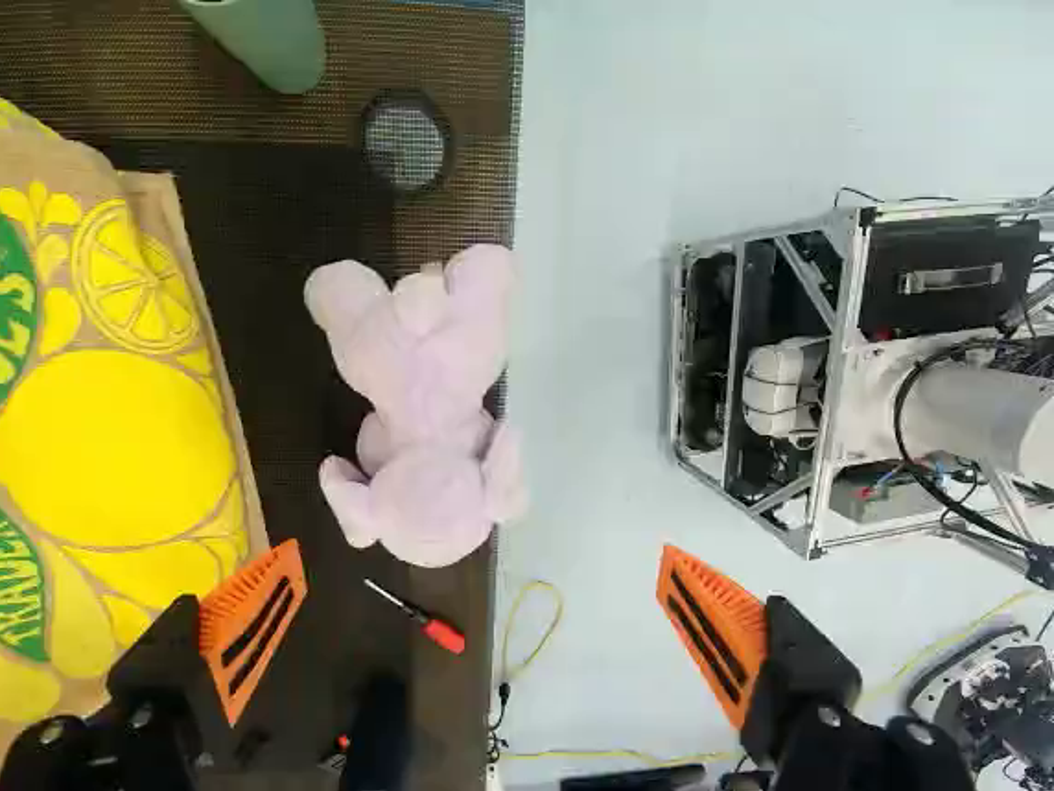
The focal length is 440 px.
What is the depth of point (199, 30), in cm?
36.8
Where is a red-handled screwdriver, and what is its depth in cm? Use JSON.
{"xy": [437, 631], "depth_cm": 59.7}
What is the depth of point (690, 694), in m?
1.59
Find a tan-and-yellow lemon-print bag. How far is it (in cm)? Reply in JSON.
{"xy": [65, 487], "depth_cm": 33.1}
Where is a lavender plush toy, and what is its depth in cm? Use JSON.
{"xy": [417, 349], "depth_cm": 34.2}
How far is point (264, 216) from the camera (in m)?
0.42
